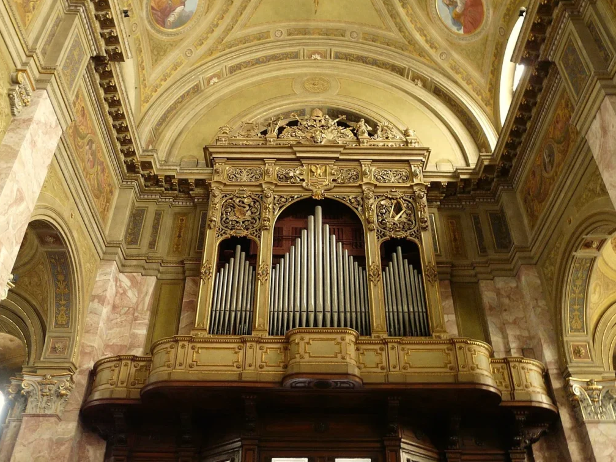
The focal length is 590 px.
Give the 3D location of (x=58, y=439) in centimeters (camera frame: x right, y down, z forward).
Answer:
(-463, 387, 1094)

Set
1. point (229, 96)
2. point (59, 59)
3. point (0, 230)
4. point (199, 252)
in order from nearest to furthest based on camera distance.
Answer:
point (0, 230)
point (59, 59)
point (199, 252)
point (229, 96)

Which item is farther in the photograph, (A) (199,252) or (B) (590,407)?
(A) (199,252)

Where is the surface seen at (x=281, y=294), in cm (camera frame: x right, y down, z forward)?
(-56, 137, 1266)

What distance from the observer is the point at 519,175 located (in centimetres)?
1461

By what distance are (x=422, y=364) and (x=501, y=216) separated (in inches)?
227

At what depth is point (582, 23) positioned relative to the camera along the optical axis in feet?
35.2

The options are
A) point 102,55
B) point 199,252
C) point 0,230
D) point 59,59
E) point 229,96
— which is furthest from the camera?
point 229,96

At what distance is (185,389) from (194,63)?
424 inches

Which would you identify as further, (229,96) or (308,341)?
(229,96)

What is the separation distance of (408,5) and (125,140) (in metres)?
9.27

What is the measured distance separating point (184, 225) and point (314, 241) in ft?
11.9

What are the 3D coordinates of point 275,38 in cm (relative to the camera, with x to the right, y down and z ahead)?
(-103, -612, 1873)

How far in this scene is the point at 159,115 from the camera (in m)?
16.9

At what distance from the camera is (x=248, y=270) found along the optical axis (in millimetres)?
13330

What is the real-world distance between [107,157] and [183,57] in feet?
16.4

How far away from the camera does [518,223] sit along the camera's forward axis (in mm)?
14339

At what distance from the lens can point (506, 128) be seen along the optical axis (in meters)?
13.9

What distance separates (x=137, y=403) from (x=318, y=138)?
7927mm

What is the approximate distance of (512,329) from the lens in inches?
519

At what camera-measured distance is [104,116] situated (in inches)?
527

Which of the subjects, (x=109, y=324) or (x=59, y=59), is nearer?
(x=59, y=59)

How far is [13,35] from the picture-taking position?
9182 mm
